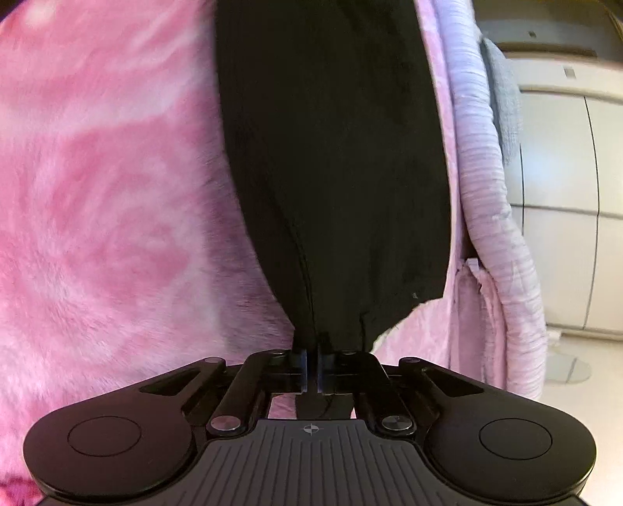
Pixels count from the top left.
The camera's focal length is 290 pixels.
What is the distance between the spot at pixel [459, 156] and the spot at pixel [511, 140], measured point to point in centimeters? 25
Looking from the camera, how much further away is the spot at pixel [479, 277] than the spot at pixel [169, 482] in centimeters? 57
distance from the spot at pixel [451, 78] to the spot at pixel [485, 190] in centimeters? 29
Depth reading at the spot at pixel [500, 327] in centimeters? 58
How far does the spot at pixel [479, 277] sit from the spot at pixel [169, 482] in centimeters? 71
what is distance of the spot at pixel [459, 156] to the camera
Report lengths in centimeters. 58
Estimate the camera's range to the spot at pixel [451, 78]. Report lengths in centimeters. 54
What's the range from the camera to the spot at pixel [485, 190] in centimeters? 57
